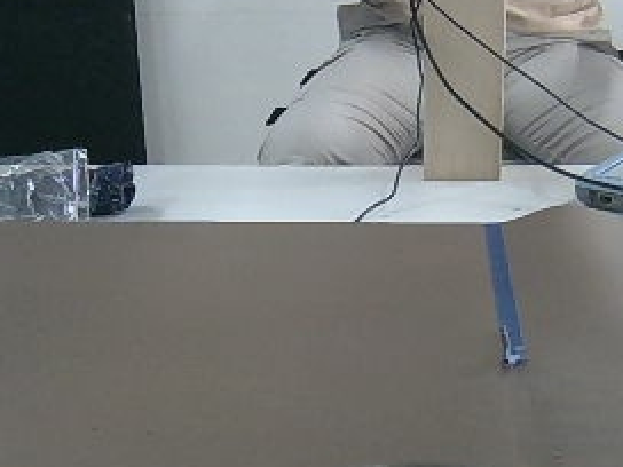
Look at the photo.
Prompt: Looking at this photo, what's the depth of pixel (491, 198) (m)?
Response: About 1.20 metres.

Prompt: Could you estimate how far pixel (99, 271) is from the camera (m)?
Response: About 0.62 metres.

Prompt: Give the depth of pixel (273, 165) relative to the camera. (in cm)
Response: About 144 centimetres.

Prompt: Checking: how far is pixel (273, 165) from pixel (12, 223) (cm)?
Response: About 73 centimetres.

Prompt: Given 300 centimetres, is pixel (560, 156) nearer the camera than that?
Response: Yes.

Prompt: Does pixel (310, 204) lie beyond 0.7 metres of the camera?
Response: Yes.

